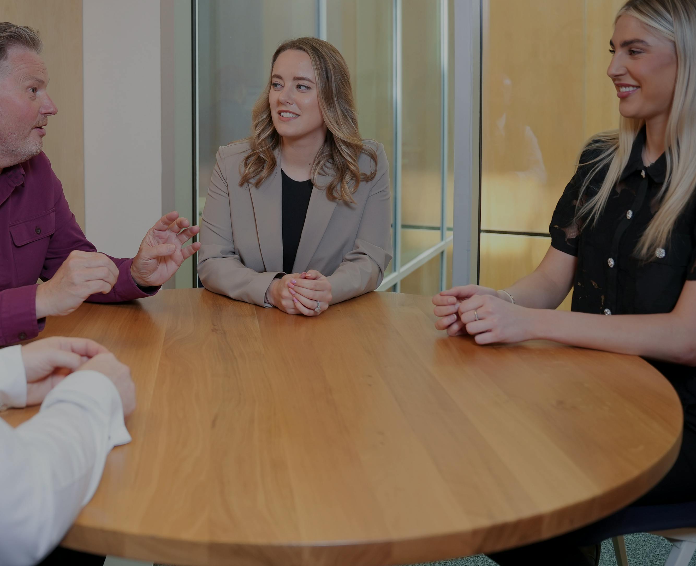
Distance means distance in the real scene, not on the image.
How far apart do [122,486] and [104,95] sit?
2823mm

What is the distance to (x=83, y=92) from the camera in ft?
11.5

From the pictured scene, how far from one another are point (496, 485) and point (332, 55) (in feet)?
6.05

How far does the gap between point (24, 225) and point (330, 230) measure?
91 cm

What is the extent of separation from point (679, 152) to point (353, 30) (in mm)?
2544

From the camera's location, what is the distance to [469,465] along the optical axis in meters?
1.13

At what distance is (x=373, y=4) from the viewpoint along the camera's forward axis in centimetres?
433

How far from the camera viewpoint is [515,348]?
5.78 ft

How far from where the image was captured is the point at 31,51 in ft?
6.85

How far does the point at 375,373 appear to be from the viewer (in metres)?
1.55

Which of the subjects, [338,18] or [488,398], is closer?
[488,398]

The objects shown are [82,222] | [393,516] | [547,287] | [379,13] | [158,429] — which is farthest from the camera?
[379,13]

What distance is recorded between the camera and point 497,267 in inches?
131

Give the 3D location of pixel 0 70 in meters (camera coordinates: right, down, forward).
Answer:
(-0.91, -0.56, 2.02)

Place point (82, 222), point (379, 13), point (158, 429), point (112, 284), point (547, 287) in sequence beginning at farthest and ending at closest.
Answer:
point (379, 13) > point (82, 222) > point (547, 287) > point (112, 284) > point (158, 429)

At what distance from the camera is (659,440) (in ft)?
4.12

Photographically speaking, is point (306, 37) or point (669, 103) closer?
point (669, 103)

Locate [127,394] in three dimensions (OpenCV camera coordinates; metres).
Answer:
(-0.34, 0.17, 1.24)

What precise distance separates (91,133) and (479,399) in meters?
2.69

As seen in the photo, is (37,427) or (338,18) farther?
(338,18)

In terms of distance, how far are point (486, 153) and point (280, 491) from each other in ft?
8.11

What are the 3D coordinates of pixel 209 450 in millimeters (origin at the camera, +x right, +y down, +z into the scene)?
(-199, 239, 1157)

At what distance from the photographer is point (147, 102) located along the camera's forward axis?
3498mm
